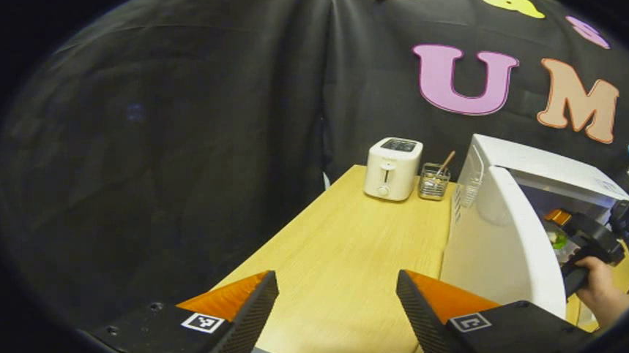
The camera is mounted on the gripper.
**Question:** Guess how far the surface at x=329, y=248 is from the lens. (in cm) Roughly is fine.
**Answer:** approximately 42 cm

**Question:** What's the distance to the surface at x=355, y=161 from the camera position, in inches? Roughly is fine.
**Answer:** approximately 32 in

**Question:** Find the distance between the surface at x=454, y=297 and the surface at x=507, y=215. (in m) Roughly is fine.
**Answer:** approximately 0.15 m

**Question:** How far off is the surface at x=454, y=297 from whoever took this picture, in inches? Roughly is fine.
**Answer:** approximately 3 in

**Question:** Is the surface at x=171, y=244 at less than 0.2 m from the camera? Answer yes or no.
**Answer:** no

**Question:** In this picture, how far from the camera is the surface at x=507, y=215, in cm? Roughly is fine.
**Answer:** approximately 17 cm

